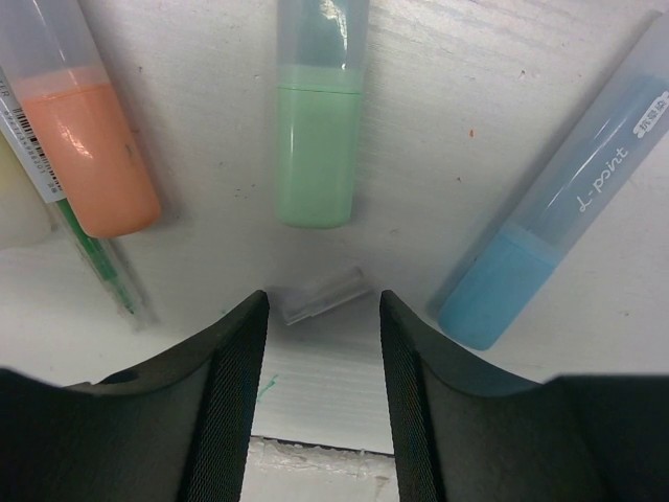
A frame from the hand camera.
* **farther from camera (the thin green pen seen at [99, 263] vs the orange marker stick seen at [99, 157]):** thin green pen
* **pixel [447, 276] z distance from camera (millimeters):** 152
* **pixel [445, 264] to the orange marker stick seen at [99, 157] straight line (millimeters):** 115
